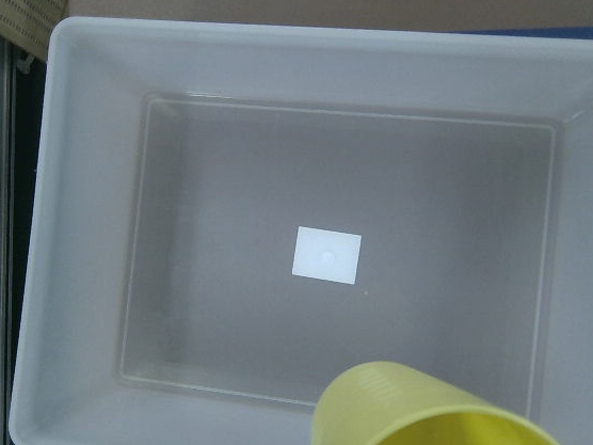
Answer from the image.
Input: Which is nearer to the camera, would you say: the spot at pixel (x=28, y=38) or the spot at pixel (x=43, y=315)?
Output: The spot at pixel (x=43, y=315) is nearer the lens.
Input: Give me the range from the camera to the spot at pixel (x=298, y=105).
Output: The camera is 0.362 metres from the spot at pixel (x=298, y=105).
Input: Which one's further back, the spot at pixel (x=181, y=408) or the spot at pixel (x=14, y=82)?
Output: Farther: the spot at pixel (x=14, y=82)
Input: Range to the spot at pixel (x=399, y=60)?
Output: Roughly 0.280 metres from the viewpoint.
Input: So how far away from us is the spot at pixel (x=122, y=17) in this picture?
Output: That's 0.382 metres.
